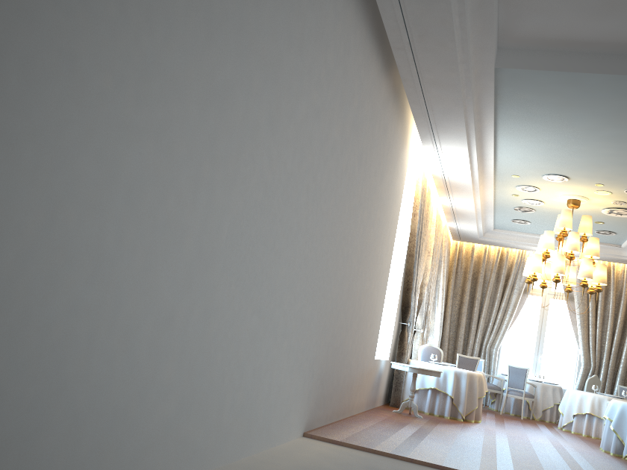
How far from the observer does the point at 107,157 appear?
283cm

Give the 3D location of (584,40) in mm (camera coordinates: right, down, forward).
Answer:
(2895, -2075, 7124)

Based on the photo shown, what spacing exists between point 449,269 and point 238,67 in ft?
47.6

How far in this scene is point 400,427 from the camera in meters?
8.62

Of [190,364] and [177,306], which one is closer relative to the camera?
[177,306]

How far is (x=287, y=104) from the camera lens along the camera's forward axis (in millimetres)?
4859

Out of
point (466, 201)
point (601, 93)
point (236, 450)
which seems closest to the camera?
point (236, 450)

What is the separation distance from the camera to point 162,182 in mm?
3299

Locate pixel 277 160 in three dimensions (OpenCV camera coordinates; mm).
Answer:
(-264, -540, 4815)

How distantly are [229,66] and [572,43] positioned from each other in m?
4.85

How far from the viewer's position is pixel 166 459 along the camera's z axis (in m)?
3.77

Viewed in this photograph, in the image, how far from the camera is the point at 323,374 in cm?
703

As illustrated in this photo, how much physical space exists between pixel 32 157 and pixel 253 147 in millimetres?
2081

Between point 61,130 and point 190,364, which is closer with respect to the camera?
point 61,130

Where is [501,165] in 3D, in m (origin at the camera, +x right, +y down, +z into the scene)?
(3.17, -1.18, 11.21)

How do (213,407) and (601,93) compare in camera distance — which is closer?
(213,407)

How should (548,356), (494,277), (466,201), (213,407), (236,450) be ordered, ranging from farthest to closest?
(548,356), (494,277), (466,201), (236,450), (213,407)

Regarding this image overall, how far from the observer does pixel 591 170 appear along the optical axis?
1062cm

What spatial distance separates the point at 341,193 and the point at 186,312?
3.24 meters

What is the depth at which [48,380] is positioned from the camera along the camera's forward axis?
105 inches

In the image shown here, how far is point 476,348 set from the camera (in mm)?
16904

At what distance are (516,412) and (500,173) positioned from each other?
6.25 m

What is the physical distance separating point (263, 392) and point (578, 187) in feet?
27.7
